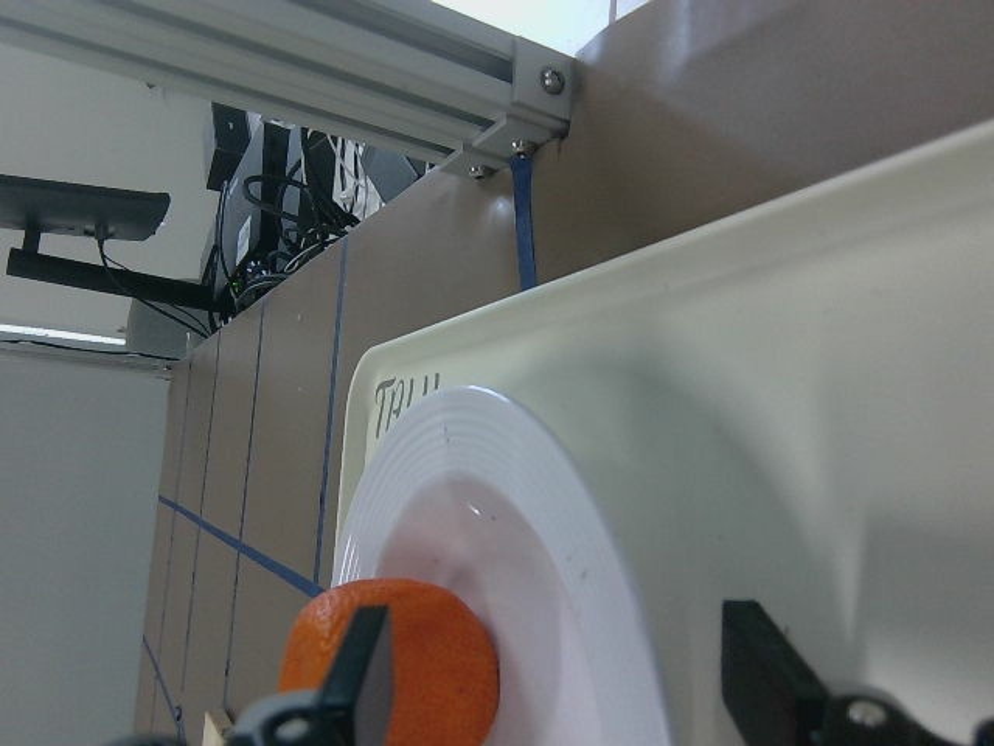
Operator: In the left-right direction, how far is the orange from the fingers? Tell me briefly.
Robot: I'd say 31 mm left.
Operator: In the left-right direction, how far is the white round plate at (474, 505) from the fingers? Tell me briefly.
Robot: I'd say 22 mm left.
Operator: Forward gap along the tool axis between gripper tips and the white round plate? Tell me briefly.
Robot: 95 mm in the pointing direction.
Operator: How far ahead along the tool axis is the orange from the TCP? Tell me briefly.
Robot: 79 mm ahead.
